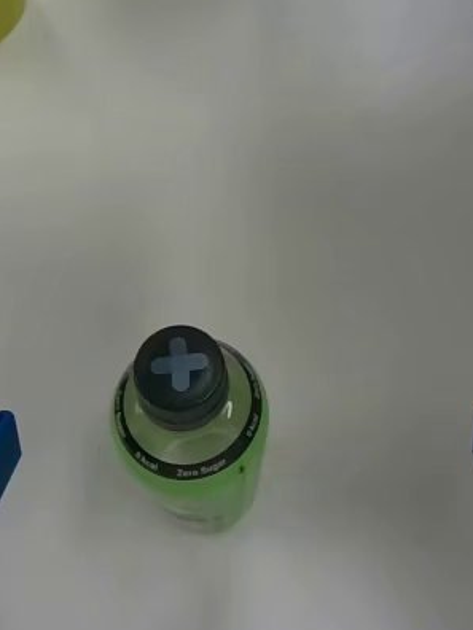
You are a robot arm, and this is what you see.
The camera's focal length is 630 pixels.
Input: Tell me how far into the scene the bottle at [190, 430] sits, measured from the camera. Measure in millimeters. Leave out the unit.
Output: 217
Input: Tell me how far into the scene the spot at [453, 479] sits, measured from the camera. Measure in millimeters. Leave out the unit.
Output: 392
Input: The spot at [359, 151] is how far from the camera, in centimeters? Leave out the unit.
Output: 50
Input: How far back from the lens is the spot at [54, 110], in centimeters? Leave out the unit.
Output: 52
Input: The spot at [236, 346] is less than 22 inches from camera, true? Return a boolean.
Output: True
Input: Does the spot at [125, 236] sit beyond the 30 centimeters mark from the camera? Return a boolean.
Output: True
